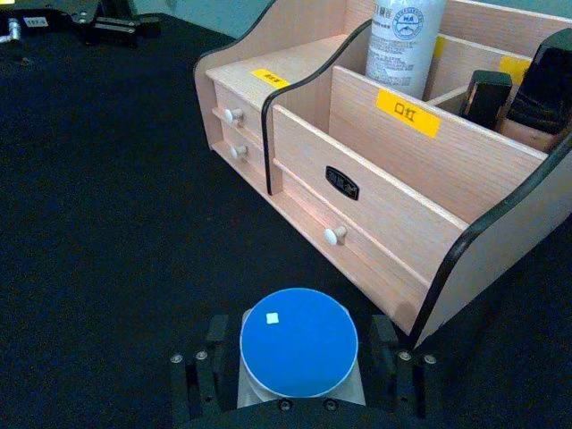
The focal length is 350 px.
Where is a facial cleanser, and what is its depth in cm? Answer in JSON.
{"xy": [407, 40], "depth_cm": 22.5}
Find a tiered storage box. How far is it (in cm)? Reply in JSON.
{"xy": [375, 191], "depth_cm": 19.8}
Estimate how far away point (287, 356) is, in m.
0.134
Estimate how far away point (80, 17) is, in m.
0.325
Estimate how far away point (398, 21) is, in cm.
22.0
